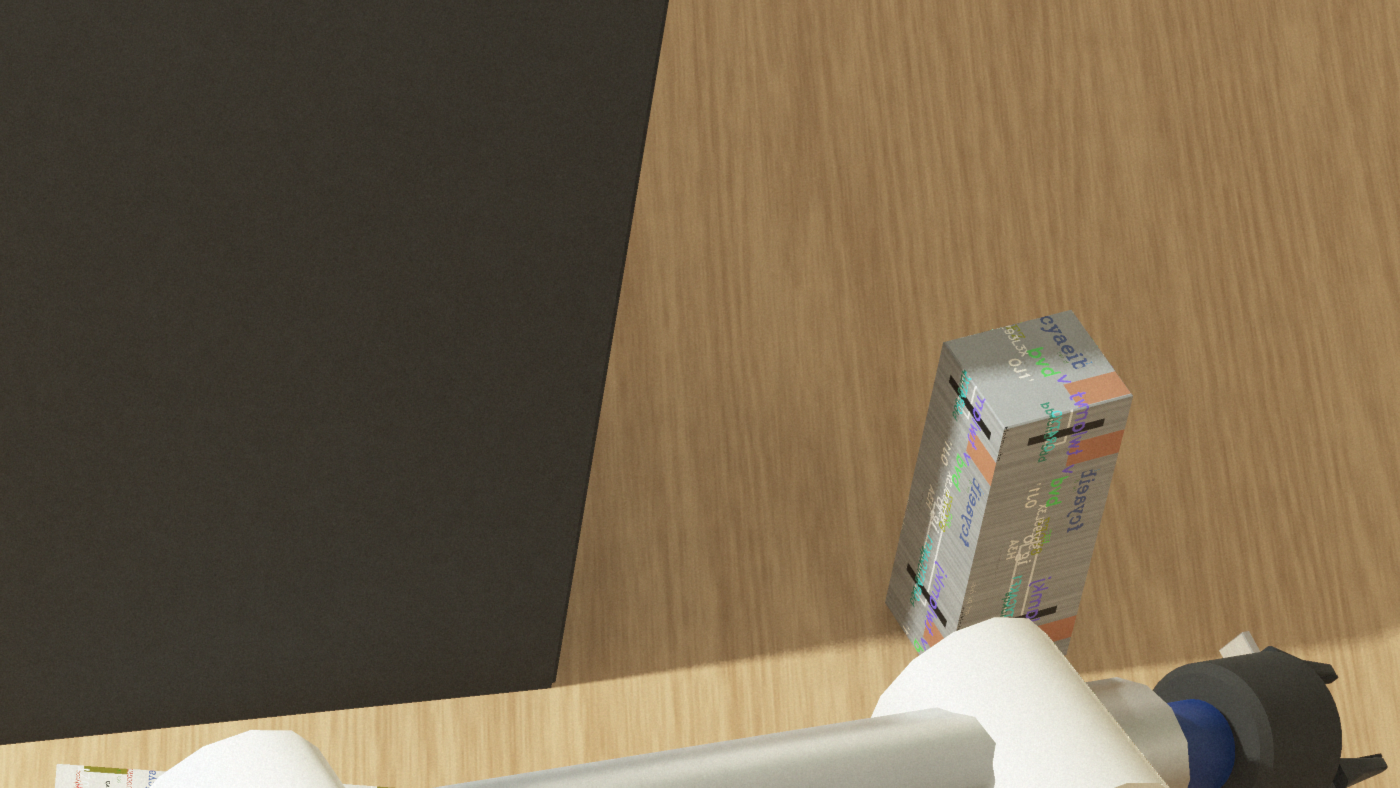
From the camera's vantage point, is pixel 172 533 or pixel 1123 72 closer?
pixel 172 533

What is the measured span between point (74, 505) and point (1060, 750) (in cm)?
55.0

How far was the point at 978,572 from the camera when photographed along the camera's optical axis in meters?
2.801

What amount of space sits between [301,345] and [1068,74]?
2.413 feet

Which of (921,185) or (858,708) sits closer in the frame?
(858,708)

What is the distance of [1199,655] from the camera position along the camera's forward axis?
9.513ft

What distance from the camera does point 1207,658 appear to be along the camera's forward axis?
289.9 cm

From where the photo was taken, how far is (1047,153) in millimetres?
3159

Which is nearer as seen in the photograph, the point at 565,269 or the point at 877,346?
the point at 565,269

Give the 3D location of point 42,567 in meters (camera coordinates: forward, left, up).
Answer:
(2.670, 0.309, -0.082)

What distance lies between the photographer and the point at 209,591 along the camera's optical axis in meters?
2.711

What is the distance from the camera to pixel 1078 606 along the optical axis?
9.388 feet

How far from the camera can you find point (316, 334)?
260.5 cm

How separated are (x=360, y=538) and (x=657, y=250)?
405 mm

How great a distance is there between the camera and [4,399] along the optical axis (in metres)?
2.584

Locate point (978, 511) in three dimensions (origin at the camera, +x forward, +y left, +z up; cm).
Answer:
(277.4, -13.6, -5.7)

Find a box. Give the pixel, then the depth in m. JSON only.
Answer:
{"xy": [1009, 481], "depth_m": 2.760}

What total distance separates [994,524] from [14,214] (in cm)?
54.4
